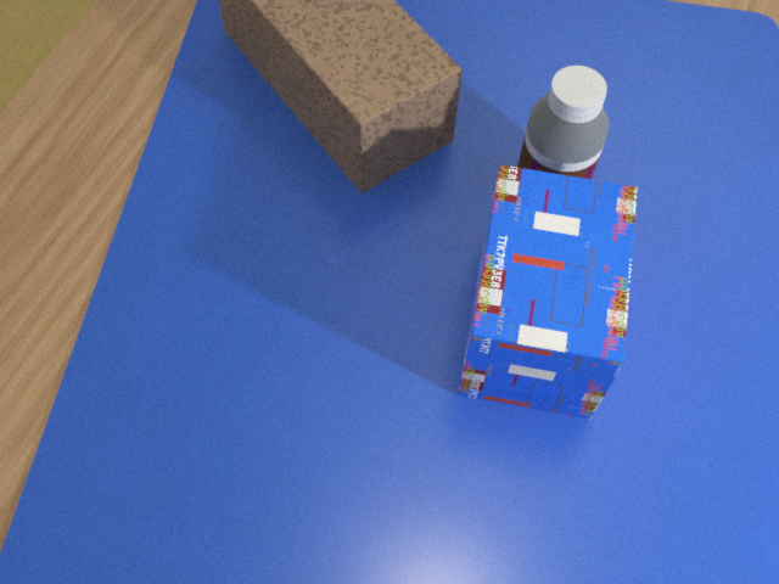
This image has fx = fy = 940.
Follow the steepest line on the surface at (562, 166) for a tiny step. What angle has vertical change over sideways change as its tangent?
90°
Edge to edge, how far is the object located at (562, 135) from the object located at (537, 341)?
1 in
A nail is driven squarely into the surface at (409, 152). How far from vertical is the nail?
90°
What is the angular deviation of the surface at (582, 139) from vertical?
27°
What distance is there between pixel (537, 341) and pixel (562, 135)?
5 in
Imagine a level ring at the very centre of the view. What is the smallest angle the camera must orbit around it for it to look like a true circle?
29°
